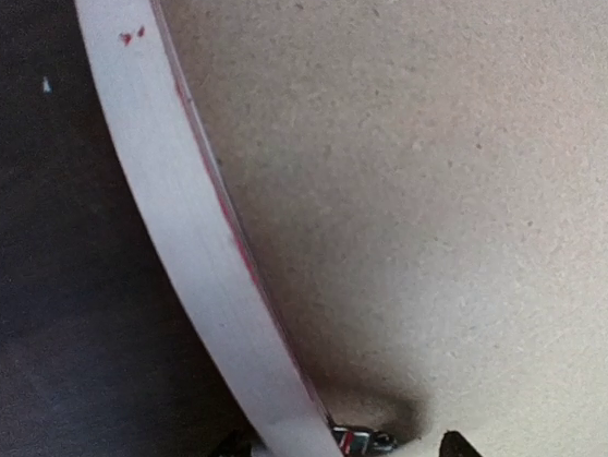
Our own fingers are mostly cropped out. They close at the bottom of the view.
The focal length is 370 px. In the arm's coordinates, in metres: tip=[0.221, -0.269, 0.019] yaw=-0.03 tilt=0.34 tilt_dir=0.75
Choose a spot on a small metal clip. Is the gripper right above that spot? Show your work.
Small metal clip: pixel (360, 437)
Where the gripper would land: (343, 447)
Error right in the image: about 0.006 m
Error up in the image: about -0.003 m
Image right, in the arm's axes = (cos(yaw), sin(yaw)) = (cos(-0.03), sin(-0.03)) = (1.000, -0.030)
Image up, in the arm's axes = (-sin(yaw), cos(yaw)) = (0.030, 1.000)
Move = error right * image right + error up * image up = 0.006 * (1.000, -0.030) + (-0.003) * (0.030, 1.000) = (0.006, -0.003) m
Goal = tip + move = (0.221, -0.269) + (0.006, -0.003) = (0.227, -0.272) m
Length of the move = sqrt(0.006^2 + (-0.003)^2) = 0.007 m
Lined up (within 0.02 m)? 0.007 < 0.02, so yes
